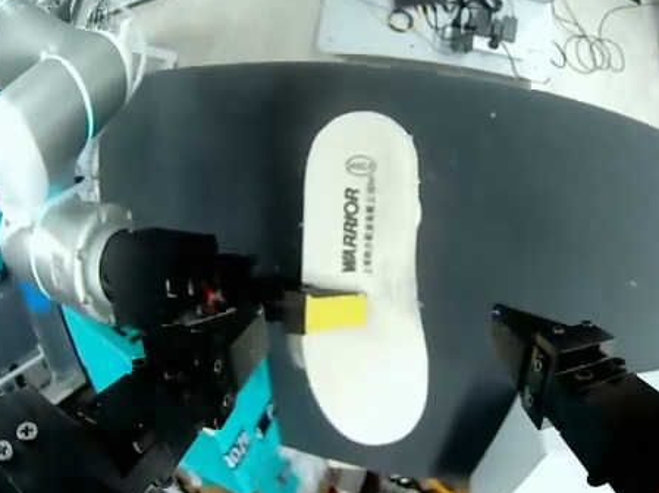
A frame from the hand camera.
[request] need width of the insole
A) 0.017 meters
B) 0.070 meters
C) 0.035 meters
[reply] B
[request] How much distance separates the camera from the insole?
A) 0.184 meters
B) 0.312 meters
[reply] A
